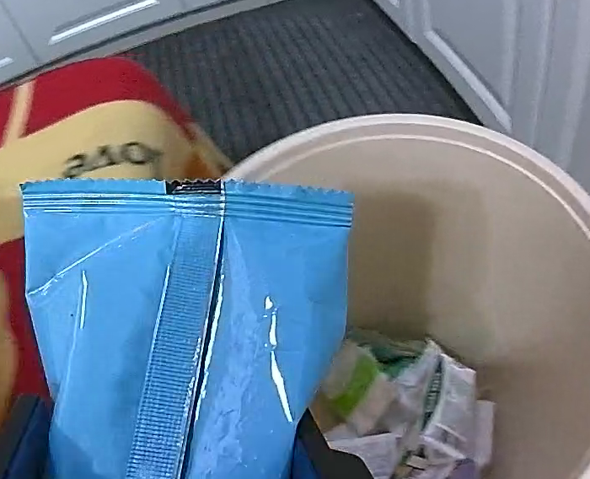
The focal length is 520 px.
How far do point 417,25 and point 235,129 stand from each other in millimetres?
456

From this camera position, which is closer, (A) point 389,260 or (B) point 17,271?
(B) point 17,271

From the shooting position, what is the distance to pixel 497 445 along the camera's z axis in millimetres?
403

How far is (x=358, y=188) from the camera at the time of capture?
356 mm

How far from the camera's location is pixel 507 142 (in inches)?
11.97

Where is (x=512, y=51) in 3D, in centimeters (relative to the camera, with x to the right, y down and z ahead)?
(33.9, -27.5, 69.5)

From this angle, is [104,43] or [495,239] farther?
[104,43]

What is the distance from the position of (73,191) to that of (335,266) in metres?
0.069

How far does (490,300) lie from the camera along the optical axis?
38.5 centimetres

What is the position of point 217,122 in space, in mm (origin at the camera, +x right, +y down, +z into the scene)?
(-159, -252, 1099)

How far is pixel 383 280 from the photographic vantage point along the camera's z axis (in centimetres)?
42.1

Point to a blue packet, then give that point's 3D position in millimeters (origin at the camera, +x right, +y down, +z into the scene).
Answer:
[179, 402], at (-23, 33, 100)

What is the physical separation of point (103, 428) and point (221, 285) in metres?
0.040

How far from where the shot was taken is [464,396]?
36.8cm

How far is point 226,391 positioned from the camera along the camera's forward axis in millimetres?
102

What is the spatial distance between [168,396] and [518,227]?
0.934 feet

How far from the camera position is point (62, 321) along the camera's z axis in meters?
0.110

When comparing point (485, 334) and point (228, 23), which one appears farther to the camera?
point (228, 23)
